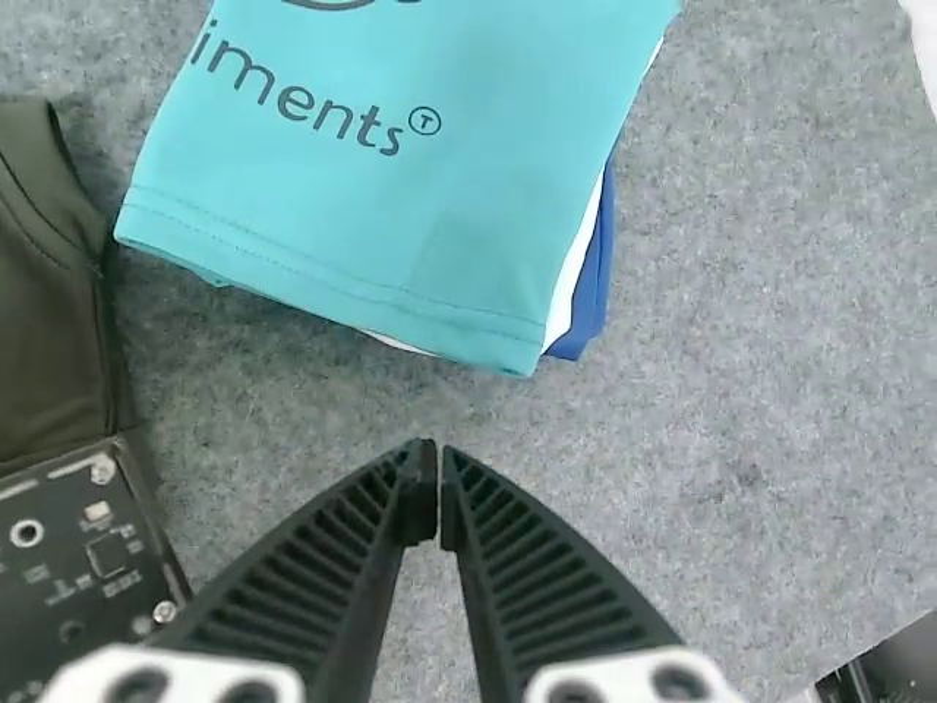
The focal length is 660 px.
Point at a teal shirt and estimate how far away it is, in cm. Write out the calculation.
Pixel: (412, 163)
Edge pixels: (171, 86), (614, 192)
Size in pixels = sqrt((614 - 171)^2 + (192 - 86)^2) = 456 px
Real size: about 16.9 cm
Distance = focal length * real size / size in pixels = 660 * 16.9 / 456 = 24.5 cm
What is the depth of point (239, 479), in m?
0.251
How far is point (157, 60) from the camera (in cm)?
25.8
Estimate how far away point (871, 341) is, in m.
0.346
